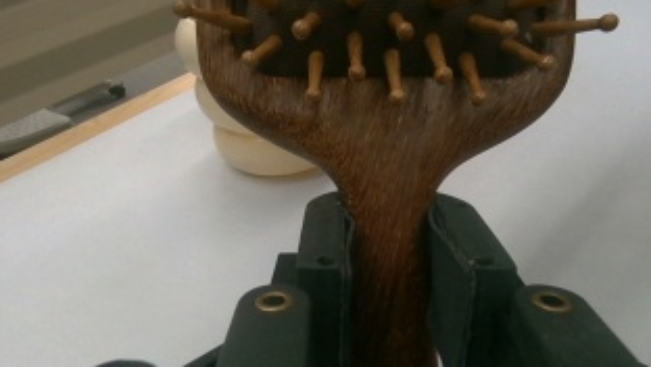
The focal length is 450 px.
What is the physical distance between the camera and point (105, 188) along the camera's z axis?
0.330 m

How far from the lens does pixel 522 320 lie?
0.059m

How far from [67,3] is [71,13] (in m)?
0.027

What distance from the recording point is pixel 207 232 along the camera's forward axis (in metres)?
0.269

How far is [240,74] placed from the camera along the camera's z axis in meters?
0.081

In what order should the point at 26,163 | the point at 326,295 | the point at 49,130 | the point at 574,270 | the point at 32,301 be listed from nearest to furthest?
the point at 326,295
the point at 574,270
the point at 32,301
the point at 26,163
the point at 49,130

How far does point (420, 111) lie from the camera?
0.258 ft

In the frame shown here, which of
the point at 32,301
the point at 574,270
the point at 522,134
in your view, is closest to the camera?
the point at 574,270

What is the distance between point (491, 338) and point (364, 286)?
0.024 metres

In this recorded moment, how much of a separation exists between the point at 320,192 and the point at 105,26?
1280 millimetres

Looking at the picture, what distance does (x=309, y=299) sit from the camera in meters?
0.068

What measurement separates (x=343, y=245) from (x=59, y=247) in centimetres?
27.1

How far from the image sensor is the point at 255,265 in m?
0.239

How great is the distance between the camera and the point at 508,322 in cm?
6.3

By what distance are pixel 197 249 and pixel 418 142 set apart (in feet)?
0.676

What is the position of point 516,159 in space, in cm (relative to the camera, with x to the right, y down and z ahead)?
(11.3, -1.4, 26.6)

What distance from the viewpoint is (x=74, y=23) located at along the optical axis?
4.121ft

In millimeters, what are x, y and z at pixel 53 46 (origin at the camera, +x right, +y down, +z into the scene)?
(-726, -364, 1245)

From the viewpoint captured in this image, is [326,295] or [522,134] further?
[522,134]

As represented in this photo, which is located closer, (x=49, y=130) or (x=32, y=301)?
(x=32, y=301)

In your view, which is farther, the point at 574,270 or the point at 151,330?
the point at 151,330

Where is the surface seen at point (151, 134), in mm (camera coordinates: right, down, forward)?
(-144, -40, 382)

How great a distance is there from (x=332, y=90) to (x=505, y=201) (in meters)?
0.189
